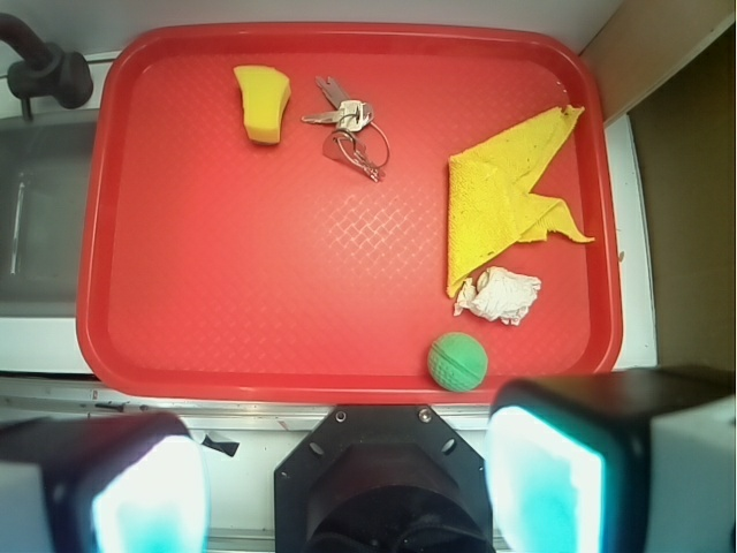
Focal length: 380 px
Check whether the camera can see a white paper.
yep

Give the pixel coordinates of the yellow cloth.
(501, 196)

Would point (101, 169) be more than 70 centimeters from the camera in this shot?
nope

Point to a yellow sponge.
(265, 101)

